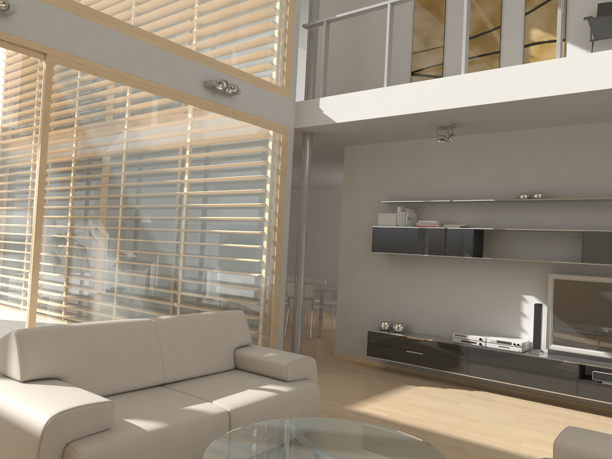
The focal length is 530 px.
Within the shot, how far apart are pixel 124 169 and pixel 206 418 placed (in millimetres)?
2217

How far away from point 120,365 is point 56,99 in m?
1.97

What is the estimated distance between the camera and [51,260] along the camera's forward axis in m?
3.81

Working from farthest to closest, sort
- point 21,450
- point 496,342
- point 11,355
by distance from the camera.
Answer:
1. point 496,342
2. point 11,355
3. point 21,450

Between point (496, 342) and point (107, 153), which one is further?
point (496, 342)

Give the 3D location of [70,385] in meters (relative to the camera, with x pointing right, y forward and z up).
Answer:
(-1.26, 2.85, -0.84)

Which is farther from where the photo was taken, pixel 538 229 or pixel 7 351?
pixel 538 229

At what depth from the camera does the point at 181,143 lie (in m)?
4.71

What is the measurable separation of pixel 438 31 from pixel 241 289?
3.70 metres

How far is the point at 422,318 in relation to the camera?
6.04 metres

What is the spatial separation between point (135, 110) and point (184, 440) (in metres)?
2.70

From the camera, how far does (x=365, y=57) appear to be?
673cm

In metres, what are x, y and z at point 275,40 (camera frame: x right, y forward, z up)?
(-0.32, 5.68, 2.03)

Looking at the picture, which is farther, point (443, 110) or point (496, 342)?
point (496, 342)

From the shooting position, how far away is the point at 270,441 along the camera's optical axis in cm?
271

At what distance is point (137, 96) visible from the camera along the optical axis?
4.34 meters

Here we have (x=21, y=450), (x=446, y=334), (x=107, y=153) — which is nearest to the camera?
(x=21, y=450)

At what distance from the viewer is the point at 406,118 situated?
17.2ft

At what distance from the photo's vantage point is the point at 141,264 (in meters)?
4.41

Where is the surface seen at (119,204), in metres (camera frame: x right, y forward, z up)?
(-1.49, 4.23, 0.20)

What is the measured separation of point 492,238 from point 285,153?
2.40 meters

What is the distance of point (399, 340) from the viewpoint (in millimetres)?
5877

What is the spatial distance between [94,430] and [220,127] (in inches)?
126
